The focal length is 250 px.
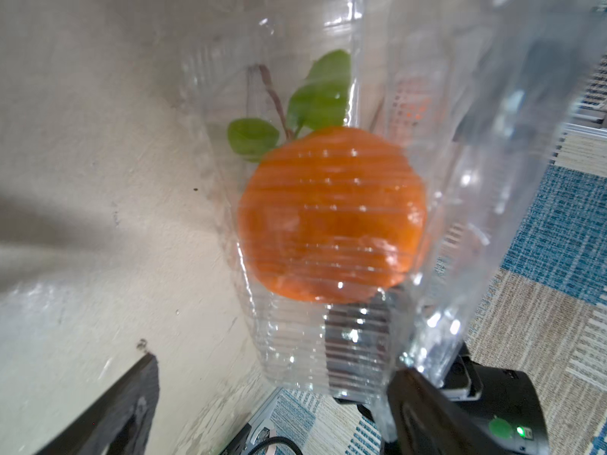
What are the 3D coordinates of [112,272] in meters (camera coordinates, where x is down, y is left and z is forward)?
(0.018, 0.084, 0.103)

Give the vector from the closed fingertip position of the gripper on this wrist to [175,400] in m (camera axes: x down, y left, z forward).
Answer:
(0.081, 0.091, 0.100)

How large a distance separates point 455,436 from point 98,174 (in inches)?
5.12

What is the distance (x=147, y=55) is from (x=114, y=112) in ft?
0.073

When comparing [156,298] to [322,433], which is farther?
[322,433]

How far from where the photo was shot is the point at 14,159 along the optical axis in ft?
0.202

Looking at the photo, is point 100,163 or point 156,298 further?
point 156,298

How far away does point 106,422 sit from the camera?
5.7 cm

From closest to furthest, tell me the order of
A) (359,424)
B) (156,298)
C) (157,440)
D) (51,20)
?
(51,20)
(156,298)
(157,440)
(359,424)

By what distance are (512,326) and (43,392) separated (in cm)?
68.8

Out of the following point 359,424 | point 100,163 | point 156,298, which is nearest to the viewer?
point 100,163

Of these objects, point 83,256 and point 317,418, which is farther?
point 317,418

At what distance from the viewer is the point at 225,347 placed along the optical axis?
0.240 metres

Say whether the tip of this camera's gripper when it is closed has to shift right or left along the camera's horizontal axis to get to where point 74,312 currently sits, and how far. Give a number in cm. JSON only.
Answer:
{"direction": "left", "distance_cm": 8.2}

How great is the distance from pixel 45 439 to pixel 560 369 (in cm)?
72.1

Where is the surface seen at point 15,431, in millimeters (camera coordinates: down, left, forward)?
(77, 116, 91)

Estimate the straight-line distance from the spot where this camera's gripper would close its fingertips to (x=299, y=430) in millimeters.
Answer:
699

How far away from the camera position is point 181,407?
21.0cm

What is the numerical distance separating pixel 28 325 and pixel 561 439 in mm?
759

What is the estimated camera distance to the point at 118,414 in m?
0.061

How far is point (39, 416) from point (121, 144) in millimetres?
115

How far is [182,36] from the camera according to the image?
0.091 meters

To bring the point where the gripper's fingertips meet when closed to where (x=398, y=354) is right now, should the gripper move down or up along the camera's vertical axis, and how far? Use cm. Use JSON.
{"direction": "down", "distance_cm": 2.3}

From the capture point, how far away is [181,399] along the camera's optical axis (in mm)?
203

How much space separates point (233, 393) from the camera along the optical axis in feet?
1.045

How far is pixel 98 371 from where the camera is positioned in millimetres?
116

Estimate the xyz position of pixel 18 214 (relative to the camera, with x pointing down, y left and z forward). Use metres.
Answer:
(-0.004, 0.086, 0.067)
